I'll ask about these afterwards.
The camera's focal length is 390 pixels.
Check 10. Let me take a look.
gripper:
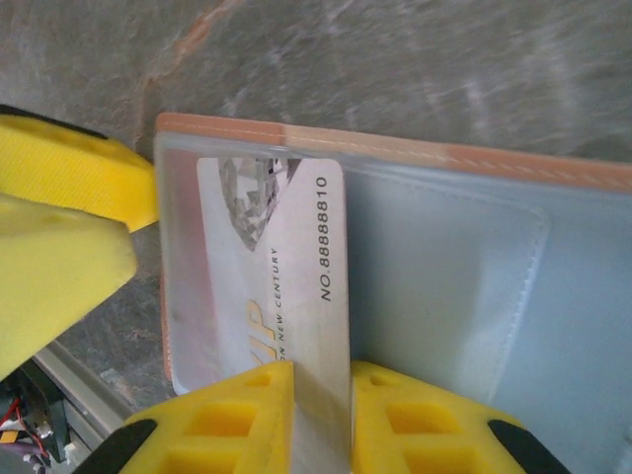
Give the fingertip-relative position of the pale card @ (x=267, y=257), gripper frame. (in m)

0.013 metres left, then 0.028 metres up, then 0.011 metres forward

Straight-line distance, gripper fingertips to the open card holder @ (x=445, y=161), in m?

about 0.058 metres

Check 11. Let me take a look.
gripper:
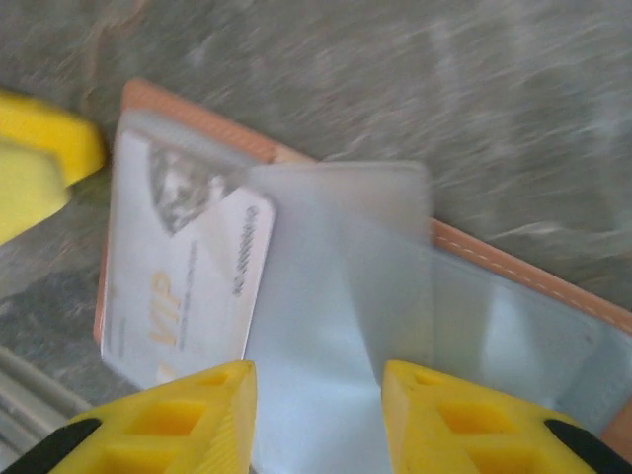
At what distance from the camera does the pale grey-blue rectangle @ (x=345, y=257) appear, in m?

about 0.091 metres

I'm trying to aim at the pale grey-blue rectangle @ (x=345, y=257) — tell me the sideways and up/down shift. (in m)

0.006 metres right, then 0.028 metres up

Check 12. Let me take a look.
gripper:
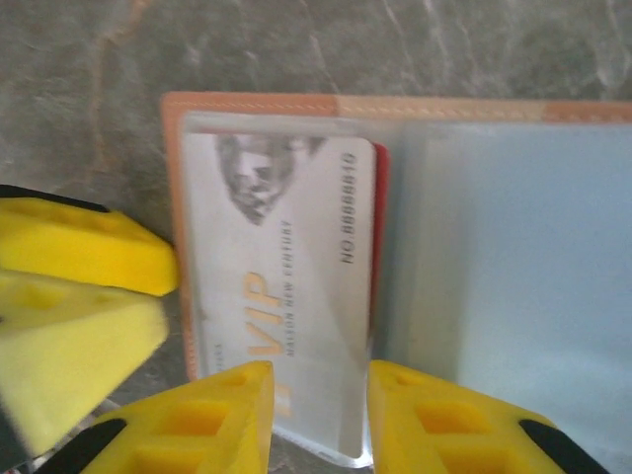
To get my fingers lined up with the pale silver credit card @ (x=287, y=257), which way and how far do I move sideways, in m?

0.009 metres left

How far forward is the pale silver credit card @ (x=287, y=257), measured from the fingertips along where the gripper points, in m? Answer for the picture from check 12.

about 0.019 metres

